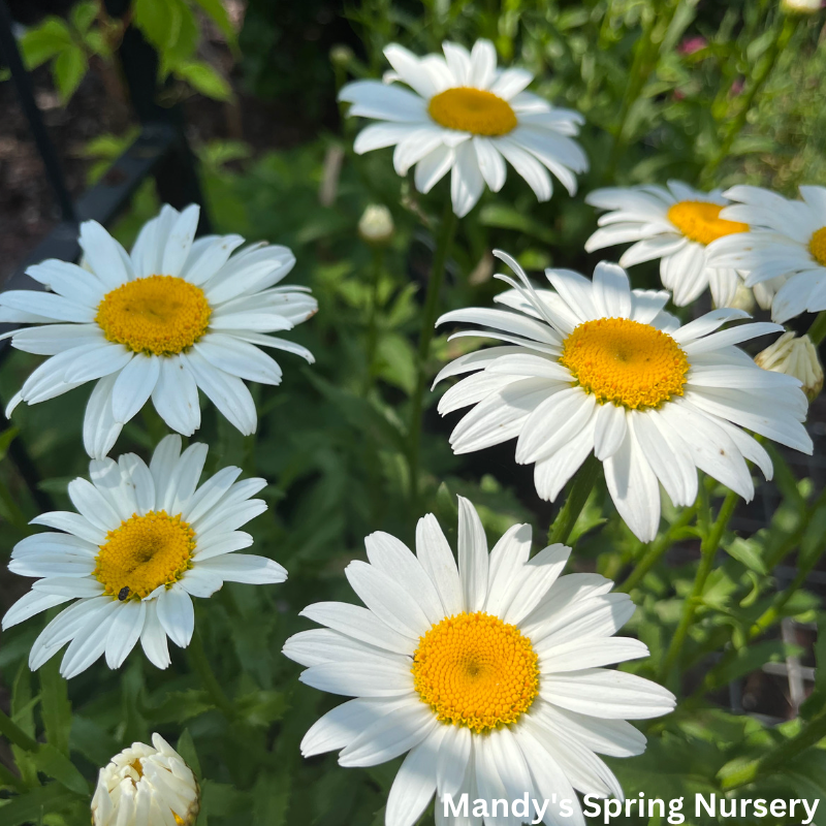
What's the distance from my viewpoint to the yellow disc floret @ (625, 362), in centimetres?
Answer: Looks like 23.3cm.
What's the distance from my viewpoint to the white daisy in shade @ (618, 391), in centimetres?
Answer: Looks like 22.9cm.
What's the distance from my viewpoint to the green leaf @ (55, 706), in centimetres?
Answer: Looks like 25.4cm.
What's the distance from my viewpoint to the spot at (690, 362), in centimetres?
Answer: Looks like 24.0cm.
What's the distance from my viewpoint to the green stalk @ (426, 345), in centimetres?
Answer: Looks like 33.0cm.
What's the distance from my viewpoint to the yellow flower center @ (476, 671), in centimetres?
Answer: Looks like 22.2cm.
